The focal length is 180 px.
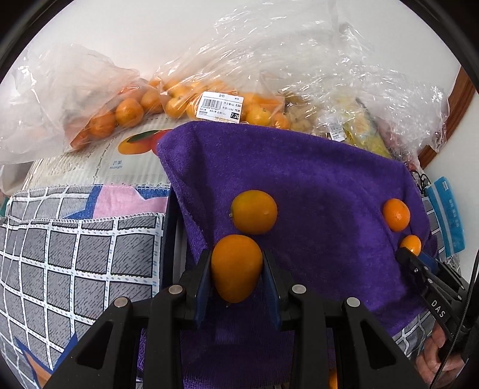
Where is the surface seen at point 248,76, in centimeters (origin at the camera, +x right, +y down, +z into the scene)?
(1.6, -16.6, 18.9)

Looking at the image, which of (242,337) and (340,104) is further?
(340,104)

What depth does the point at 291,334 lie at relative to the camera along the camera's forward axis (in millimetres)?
108

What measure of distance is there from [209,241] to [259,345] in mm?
85

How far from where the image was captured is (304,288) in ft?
0.241

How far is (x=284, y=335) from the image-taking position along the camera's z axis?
0.108 meters

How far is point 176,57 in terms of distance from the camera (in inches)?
7.17

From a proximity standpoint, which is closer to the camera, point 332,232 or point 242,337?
point 242,337

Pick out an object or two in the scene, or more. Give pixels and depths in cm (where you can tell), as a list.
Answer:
- oval orange kumquat (236,270): 9.4 cm
- grey checked cloth (75,254)
- purple towel (314,186): 18.3 cm

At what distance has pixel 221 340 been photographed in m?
0.102

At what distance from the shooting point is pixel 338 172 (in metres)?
0.197

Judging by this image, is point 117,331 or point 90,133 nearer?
point 117,331

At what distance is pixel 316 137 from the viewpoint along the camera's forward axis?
0.178 m

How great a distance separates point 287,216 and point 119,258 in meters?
0.146

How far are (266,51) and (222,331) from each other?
11.47 inches

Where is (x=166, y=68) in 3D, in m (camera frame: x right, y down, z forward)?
(-0.099, -0.198, 0.191)

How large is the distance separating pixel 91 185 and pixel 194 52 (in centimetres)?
19.4

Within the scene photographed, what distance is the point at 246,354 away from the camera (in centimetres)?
9.7
